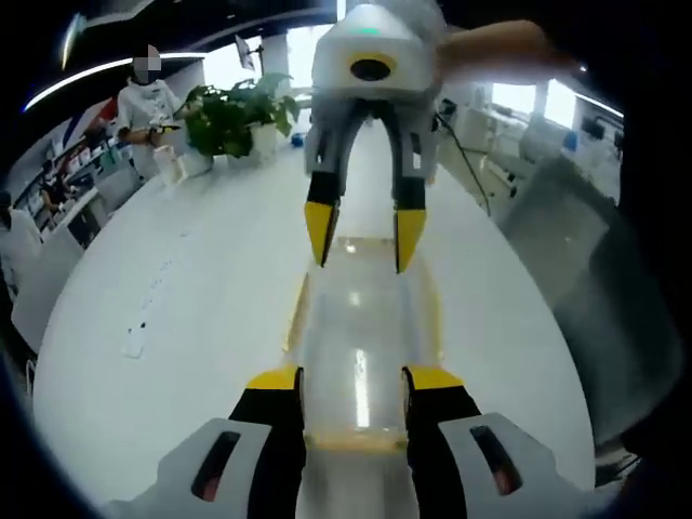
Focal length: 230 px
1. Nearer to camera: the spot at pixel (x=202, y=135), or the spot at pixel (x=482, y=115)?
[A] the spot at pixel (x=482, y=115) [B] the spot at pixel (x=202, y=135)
B
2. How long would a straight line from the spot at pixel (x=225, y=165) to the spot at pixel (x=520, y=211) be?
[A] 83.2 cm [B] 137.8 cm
A
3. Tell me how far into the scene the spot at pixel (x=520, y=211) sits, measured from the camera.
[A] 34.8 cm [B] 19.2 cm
A
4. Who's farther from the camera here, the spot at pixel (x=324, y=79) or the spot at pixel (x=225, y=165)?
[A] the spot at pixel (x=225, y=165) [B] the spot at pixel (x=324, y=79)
A
